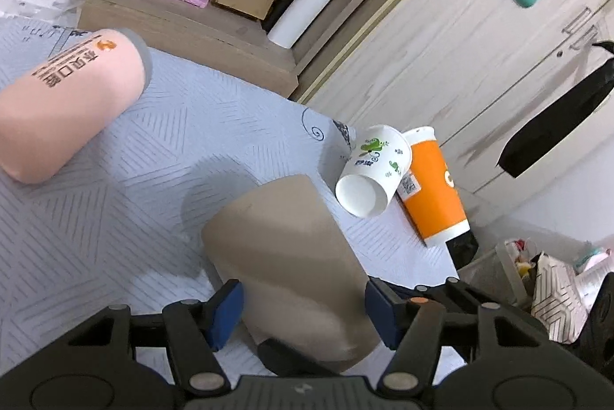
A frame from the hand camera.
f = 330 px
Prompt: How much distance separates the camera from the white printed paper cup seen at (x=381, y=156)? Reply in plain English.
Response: Somewhere near 31.0 centimeters.

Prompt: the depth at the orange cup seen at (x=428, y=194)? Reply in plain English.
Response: 37.0 centimeters.

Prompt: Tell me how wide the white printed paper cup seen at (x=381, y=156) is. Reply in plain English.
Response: Around 5.4 centimeters across.

